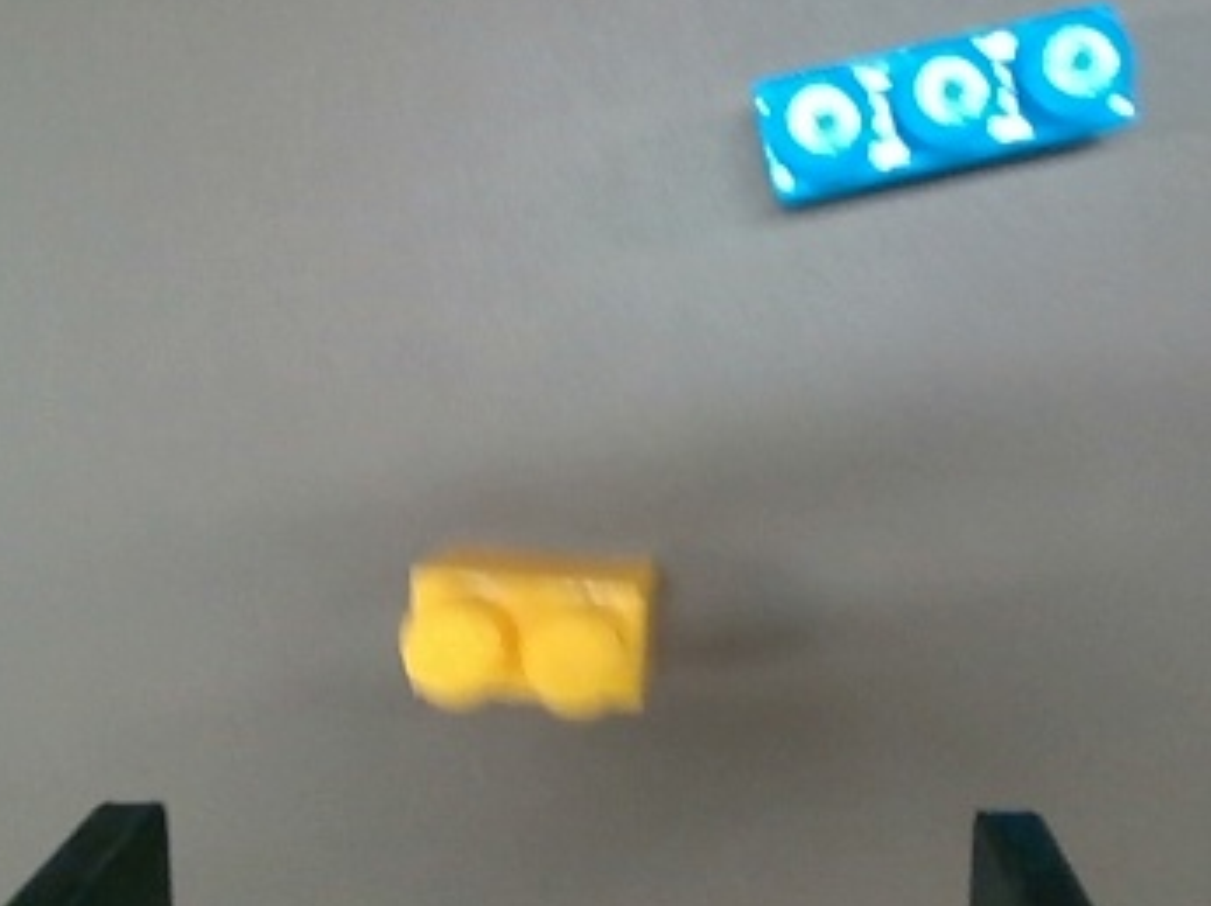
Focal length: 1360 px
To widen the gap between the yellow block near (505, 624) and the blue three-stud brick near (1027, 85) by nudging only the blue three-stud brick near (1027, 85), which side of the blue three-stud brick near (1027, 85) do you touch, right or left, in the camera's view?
left
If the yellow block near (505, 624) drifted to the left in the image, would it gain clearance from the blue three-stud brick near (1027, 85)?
yes
